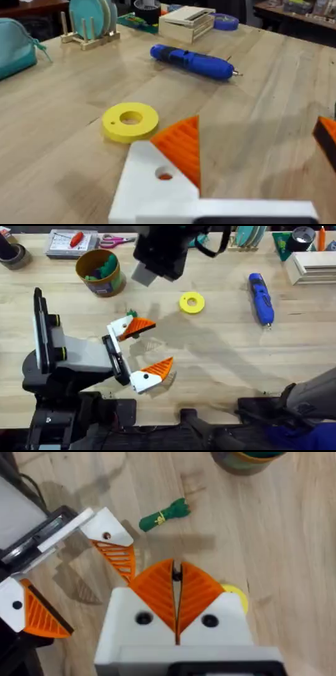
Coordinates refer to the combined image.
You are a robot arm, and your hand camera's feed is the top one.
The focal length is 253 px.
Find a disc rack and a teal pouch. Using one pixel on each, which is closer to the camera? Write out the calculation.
Disc rack: pixel (88, 44), depth ~ 63.1 cm
Teal pouch: pixel (1, 49), depth ~ 47.4 cm
Depths: 47.4 < 63.1
Closer to the camera: teal pouch
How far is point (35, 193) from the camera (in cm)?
30.3
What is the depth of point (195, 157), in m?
0.152
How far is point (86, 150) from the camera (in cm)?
36.7
